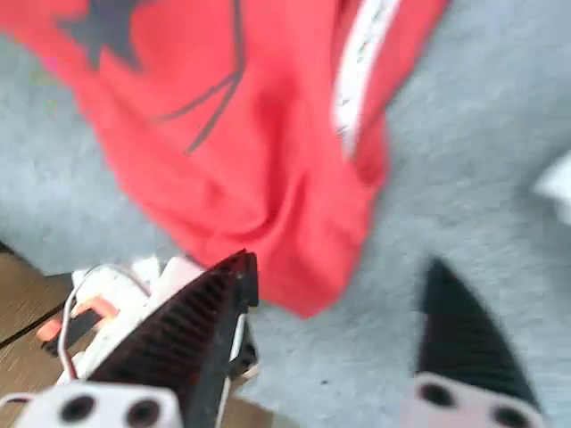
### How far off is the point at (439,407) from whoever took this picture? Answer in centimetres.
7.1 cm

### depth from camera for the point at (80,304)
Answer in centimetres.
23.4 cm

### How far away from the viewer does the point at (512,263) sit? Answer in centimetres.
20.4 cm

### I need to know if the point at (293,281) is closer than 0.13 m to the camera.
No

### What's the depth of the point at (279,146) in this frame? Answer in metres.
0.181 m

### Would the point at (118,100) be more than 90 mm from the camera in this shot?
Yes

